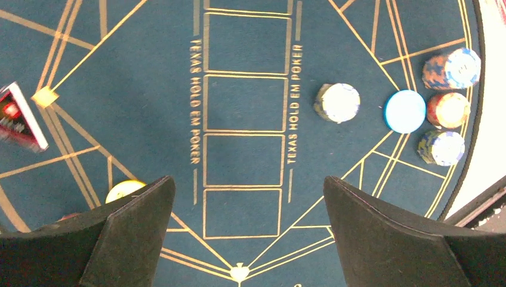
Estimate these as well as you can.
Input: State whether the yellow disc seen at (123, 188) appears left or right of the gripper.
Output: Left.
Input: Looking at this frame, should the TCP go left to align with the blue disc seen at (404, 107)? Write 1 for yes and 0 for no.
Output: 0
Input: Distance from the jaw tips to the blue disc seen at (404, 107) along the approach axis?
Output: 14.4 centimetres.
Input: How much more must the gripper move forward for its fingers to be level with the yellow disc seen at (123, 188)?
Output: 6.0 centimetres.
